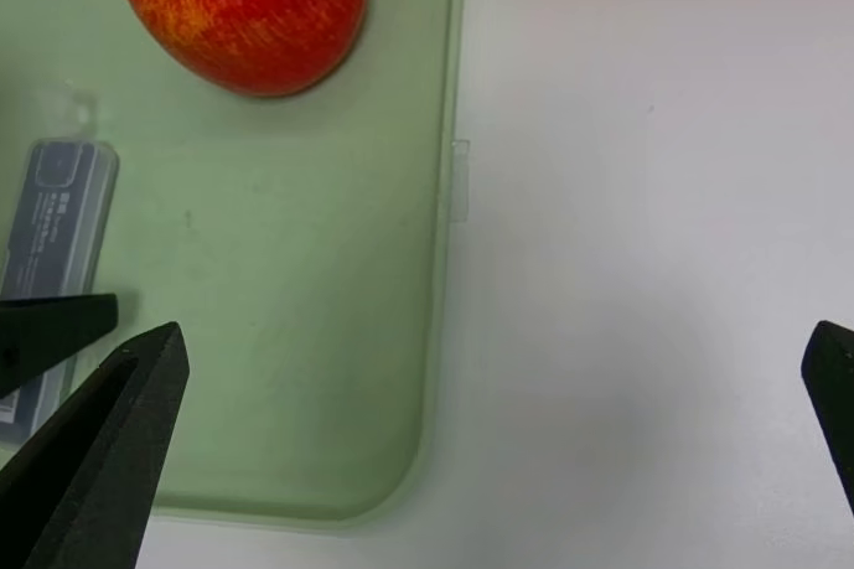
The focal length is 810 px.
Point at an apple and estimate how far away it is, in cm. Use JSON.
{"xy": [243, 1], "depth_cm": 25.0}
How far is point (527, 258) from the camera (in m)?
0.276
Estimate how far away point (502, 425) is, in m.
0.268
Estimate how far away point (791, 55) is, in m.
0.262
